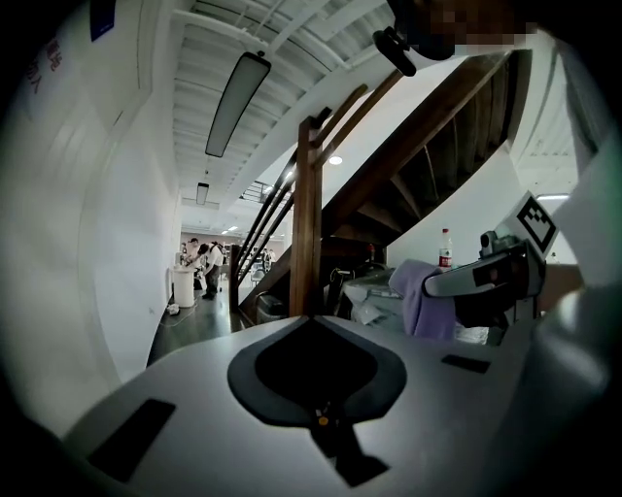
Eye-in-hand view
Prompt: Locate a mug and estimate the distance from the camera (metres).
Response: Not found.

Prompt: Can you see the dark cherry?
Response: No.

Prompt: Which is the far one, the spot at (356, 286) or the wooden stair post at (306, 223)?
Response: wooden stair post at (306, 223)

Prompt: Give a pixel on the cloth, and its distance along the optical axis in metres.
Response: (419, 296), 0.14 m

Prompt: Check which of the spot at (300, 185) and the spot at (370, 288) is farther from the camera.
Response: spot at (300, 185)

